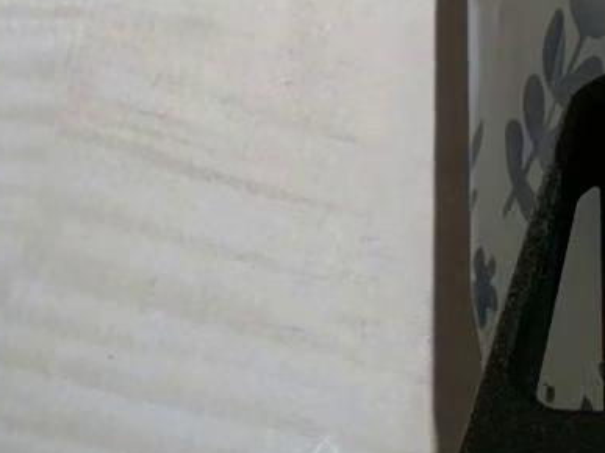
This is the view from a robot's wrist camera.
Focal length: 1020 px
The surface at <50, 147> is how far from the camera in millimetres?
Around 254 millimeters
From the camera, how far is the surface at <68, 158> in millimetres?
Around 253 millimeters
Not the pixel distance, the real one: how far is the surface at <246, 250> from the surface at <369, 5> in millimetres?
Around 76 millimeters
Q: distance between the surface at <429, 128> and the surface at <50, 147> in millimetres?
Around 88 millimeters
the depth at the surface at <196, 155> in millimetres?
Around 254 millimeters
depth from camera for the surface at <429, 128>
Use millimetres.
Around 258 millimeters
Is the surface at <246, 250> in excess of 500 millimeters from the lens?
Nope
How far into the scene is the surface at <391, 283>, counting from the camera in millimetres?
Around 243 millimeters
